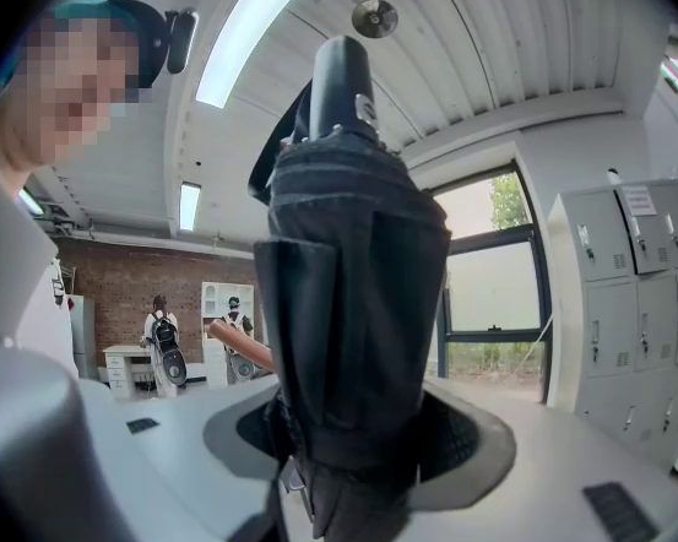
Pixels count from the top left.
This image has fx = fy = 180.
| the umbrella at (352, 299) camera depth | 58 millimetres |
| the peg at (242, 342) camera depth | 155 millimetres |
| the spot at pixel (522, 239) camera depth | 1076 millimetres |
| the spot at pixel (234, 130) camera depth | 1383 millimetres |
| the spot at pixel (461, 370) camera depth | 1366 millimetres |
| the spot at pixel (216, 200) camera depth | 2389 millimetres |
